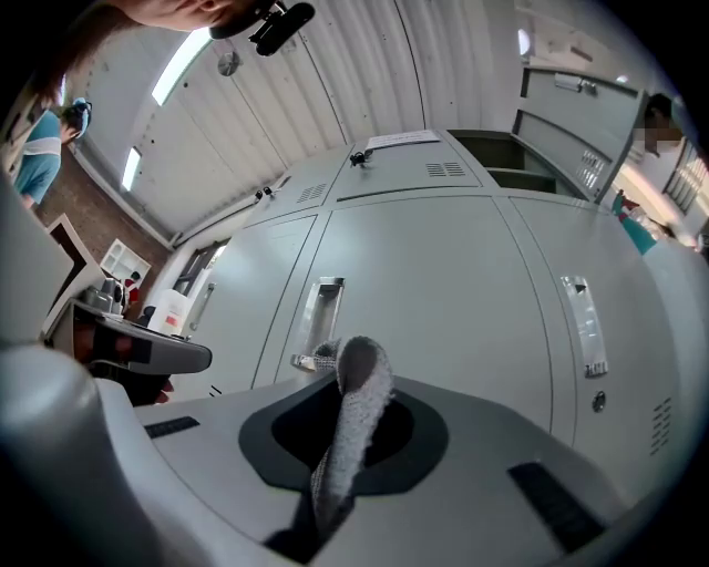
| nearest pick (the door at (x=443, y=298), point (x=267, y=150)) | door at (x=443, y=298) |
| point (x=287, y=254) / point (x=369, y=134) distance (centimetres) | 157.2 |
